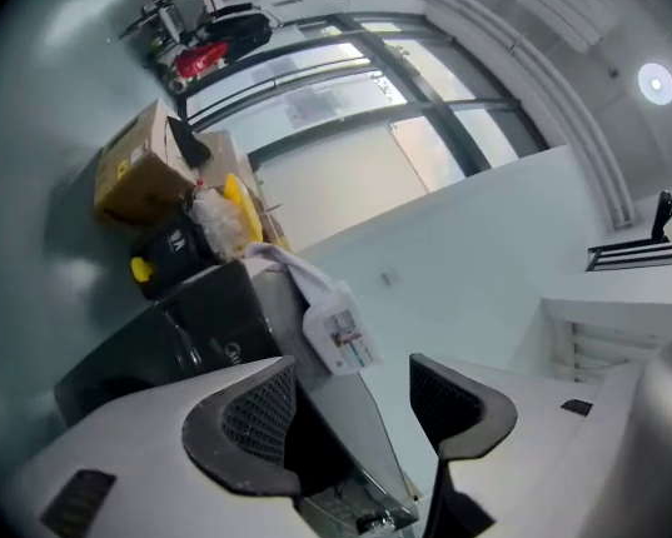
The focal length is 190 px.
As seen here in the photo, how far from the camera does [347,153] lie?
1451 mm

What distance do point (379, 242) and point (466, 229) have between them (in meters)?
0.613

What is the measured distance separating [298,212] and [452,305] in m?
1.275

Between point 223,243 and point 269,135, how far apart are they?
1283mm

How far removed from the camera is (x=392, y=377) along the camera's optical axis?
1067 mm

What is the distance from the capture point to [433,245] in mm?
1086

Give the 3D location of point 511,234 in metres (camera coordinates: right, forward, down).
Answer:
(1.301, 1.083, -0.248)

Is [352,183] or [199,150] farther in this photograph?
[352,183]

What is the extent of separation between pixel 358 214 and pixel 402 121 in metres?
1.097

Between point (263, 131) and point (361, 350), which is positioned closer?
point (361, 350)

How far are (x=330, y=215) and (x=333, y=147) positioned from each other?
637mm

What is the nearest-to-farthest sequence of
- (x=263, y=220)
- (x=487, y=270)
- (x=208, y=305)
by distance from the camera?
(x=208, y=305)
(x=487, y=270)
(x=263, y=220)

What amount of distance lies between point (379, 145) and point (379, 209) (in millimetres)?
621

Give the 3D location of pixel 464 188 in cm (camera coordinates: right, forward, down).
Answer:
(88.5, 108.6, -55.6)

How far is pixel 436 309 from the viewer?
1.075 metres

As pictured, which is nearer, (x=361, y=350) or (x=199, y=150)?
(x=361, y=350)

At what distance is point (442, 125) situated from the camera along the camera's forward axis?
4.675 ft

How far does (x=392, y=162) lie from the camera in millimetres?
1448

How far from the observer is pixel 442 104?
4.484 feet

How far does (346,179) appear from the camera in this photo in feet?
4.709

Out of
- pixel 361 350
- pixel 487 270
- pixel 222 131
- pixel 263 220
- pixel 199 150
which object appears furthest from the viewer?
pixel 263 220

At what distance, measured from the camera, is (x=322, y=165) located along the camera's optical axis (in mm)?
1444

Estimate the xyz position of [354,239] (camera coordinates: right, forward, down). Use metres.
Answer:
(0.106, 1.070, -0.168)
